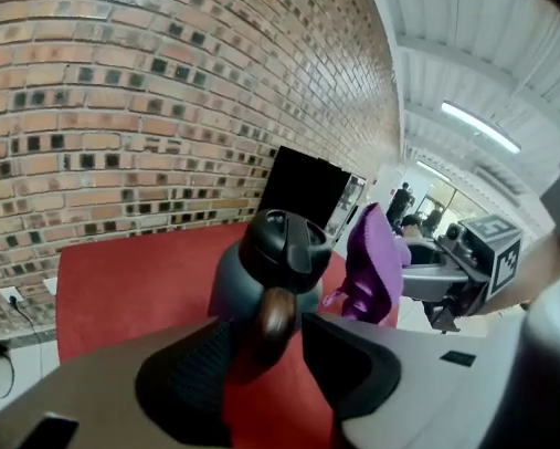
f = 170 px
**Who is nearer to the camera, the surface at <158, 148> or the surface at <262, 125>? Answer in JSON.**
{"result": "surface at <158, 148>"}

**Who is nearer to the camera, the surface at <416, 291> or the surface at <151, 186>? Answer in JSON.**
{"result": "surface at <416, 291>"}

**Who is nearer to the camera, the surface at <376, 199> or the surface at <125, 293>? Answer in JSON.**
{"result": "surface at <125, 293>"}

**From the surface at <262, 125>, how far is the surface at <376, 199>? Report lengths in metres. Answer in JSON.**
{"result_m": 1.388}

**How far away does the surface at <292, 357> sit from the point where this was shot? Report lengths in metres. Answer in JSON.**
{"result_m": 0.245}

